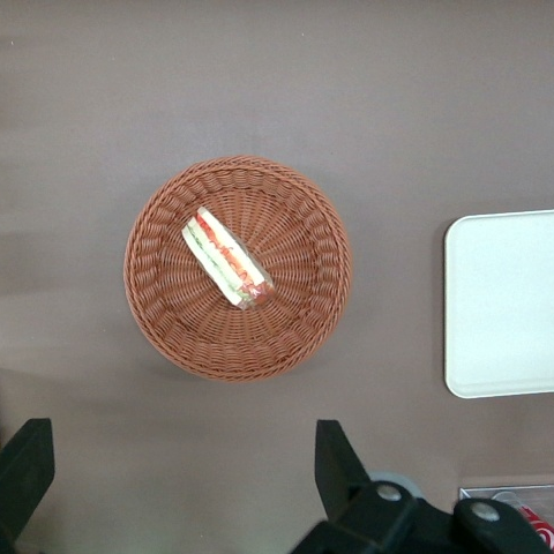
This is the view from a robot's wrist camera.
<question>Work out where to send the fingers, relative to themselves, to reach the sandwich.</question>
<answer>right 0.8 inches, up 0.8 inches, forward 14.6 inches</answer>
